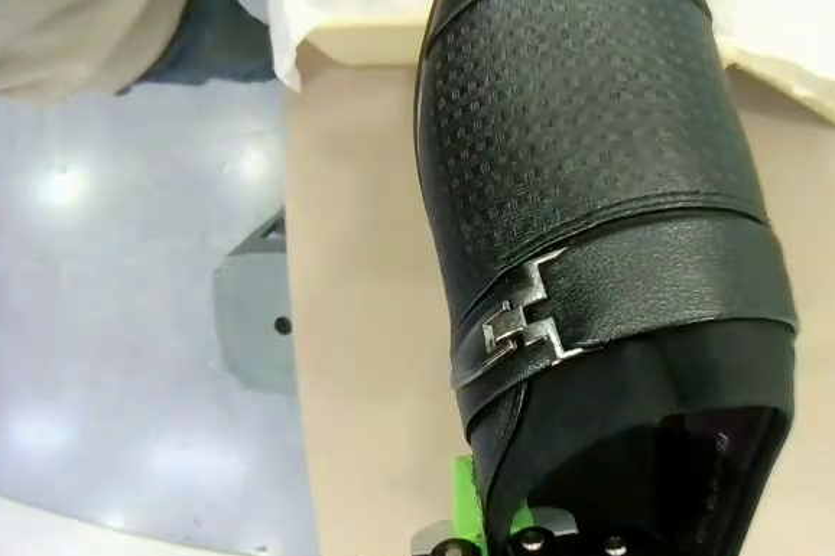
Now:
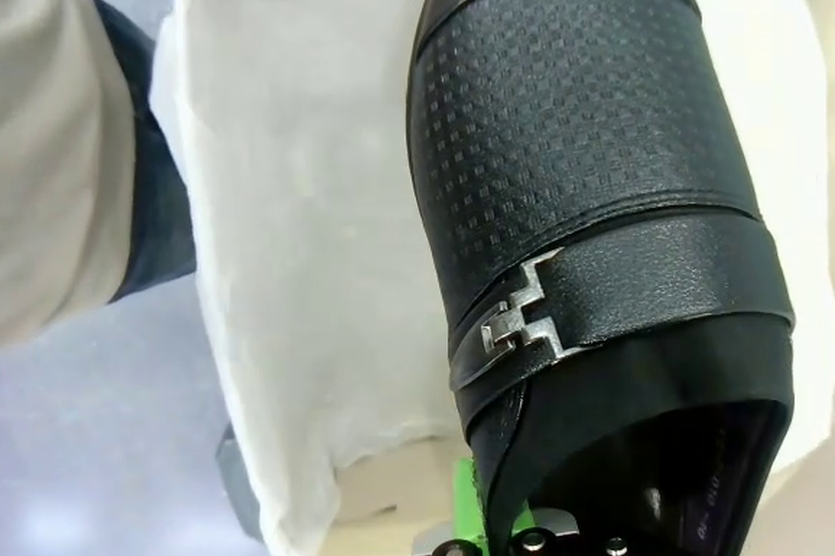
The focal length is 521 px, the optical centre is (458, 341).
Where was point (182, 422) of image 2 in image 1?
[188, 281]
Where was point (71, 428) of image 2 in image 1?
[72, 282]
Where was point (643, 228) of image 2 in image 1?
moved
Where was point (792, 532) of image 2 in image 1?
out of view
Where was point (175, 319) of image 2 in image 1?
[201, 172]
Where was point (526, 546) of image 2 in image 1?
on the gripper
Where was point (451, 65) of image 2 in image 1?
moved
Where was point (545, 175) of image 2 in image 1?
moved
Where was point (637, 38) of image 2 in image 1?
moved
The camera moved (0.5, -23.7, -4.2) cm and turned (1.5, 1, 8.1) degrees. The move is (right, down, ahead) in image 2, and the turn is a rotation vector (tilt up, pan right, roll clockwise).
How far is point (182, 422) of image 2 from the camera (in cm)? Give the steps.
Same point in image 1: (188, 281)
Lens distortion: too large to triangulate
Depth ≈ 125.0 cm
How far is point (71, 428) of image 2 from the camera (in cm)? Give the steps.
Same point in image 1: (72, 282)
Lens distortion: too large to triangulate
Depth ≈ 124.7 cm
